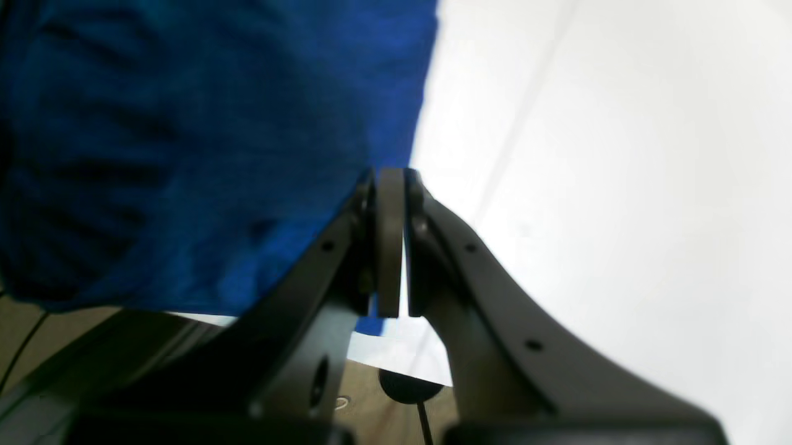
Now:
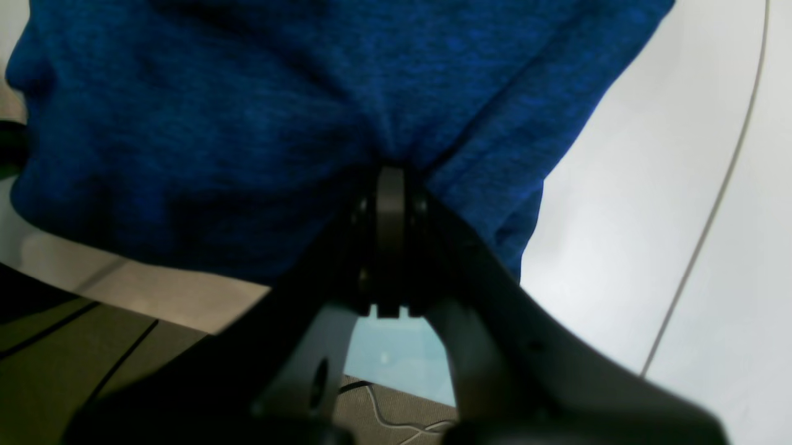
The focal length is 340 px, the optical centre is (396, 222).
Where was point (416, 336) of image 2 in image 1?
hidden
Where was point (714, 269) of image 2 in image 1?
hidden
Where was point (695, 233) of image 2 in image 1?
hidden
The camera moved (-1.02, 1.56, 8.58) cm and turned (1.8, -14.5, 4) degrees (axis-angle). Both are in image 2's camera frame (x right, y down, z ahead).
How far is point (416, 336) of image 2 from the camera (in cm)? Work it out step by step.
In image 1: hidden, so can't triangulate
Depth by eye ≈ 13.8 cm
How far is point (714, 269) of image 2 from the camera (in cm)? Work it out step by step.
In image 1: hidden, so can't triangulate
Depth by eye ≈ 12.0 cm
